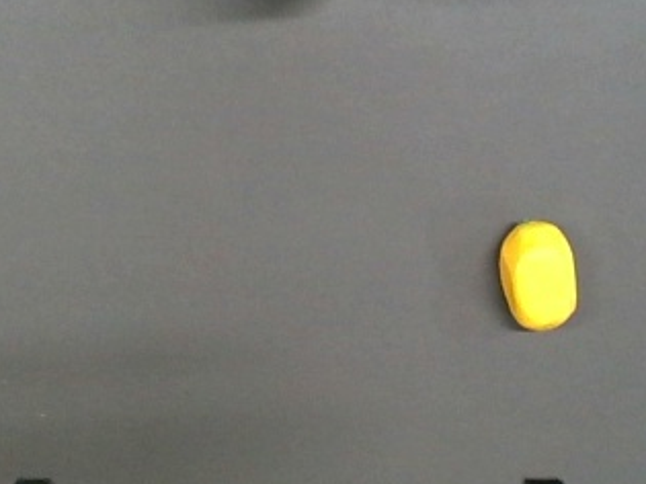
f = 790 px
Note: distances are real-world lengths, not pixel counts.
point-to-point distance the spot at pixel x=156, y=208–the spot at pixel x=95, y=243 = 5.4 cm.
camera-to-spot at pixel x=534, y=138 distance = 57.9 cm.
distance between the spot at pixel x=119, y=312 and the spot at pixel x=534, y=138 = 33.7 cm.
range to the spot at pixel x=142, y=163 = 58.5 cm.
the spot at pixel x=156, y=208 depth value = 59.0 cm.
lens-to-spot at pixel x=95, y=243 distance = 59.6 cm.
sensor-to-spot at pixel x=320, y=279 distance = 59.9 cm.
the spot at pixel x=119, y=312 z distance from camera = 60.5 cm.
